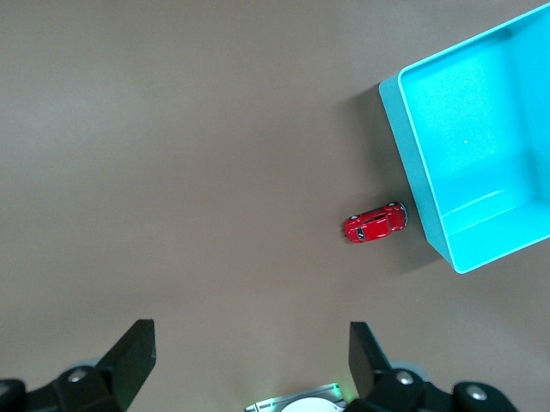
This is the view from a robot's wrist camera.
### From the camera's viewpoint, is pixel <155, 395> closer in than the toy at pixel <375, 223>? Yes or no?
No.

